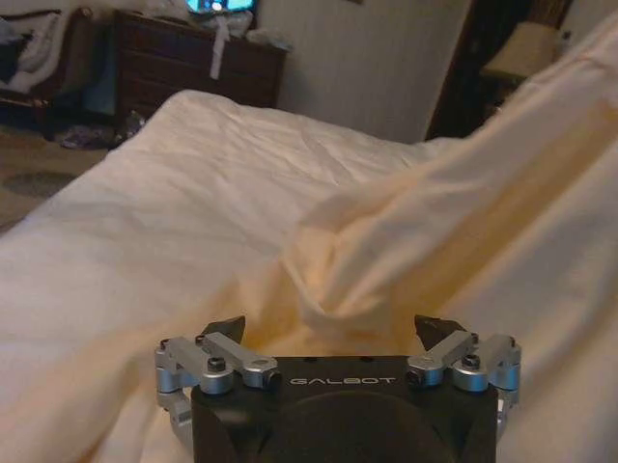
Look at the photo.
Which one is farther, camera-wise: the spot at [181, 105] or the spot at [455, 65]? spot at [455, 65]
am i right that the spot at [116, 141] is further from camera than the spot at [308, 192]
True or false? true
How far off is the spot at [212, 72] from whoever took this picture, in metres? 2.76
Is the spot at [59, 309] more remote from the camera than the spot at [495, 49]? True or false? false
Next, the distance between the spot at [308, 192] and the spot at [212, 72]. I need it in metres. 2.48
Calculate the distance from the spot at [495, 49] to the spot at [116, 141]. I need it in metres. 3.18
